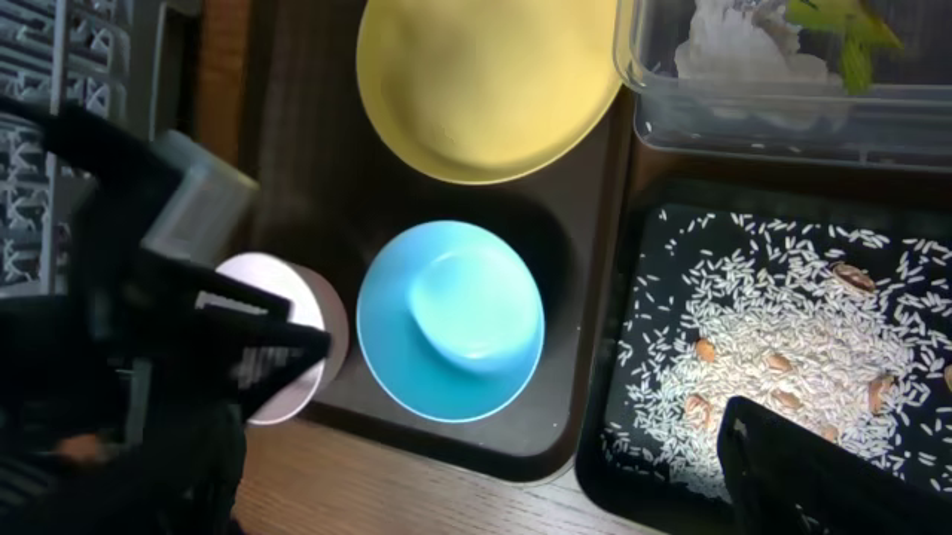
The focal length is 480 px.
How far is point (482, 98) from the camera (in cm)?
32.3
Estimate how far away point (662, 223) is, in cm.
28.7
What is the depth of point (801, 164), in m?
0.261
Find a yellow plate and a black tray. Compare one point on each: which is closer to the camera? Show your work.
Yellow plate: at (487, 79), depth ≈ 32.2 cm
Black tray: at (652, 503), depth ≈ 28.3 cm
Comparison: 28.3 < 32.2
Closer to the camera: black tray
